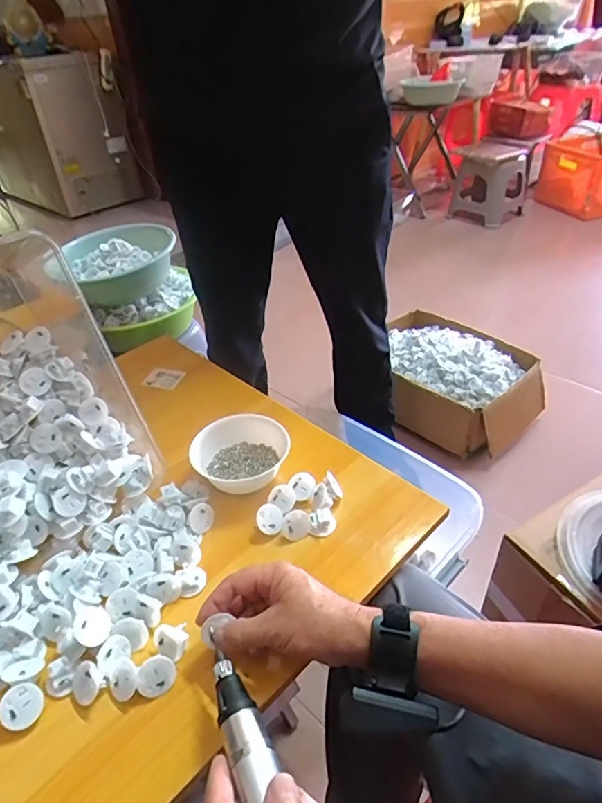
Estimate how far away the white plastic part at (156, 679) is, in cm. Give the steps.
Endpoints: (156, 654), (156, 698)
Real span ≈ 3.8 cm
Apparent span = 698 - 654 = 44 px
Focal length ≈ 510 px
Depth = focal length · real span / apparent span = 510 · 3.8 / 44 = 44.0 cm
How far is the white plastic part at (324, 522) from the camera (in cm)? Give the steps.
Endpoints: (323, 508), (323, 538)
Real span ≈ 3.4 cm
Apparent span = 538 - 508 = 30 px
Depth = focal length · real span / apparent span = 510 · 3.4 / 30 = 57.8 cm
